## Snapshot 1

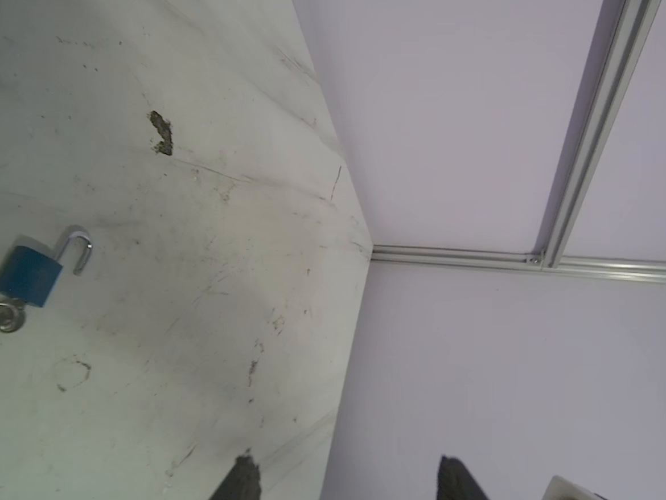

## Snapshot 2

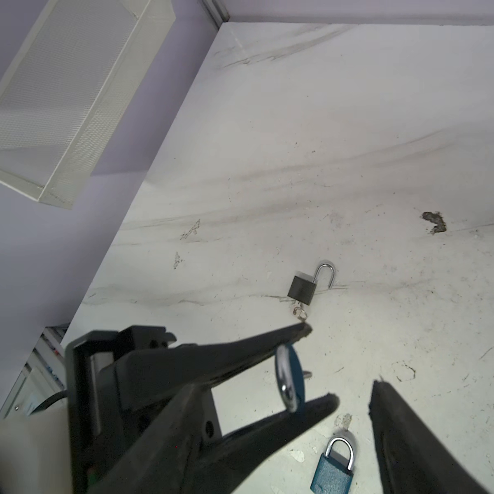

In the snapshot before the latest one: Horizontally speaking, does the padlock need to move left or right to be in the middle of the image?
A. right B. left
A
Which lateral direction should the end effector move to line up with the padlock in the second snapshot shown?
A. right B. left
A
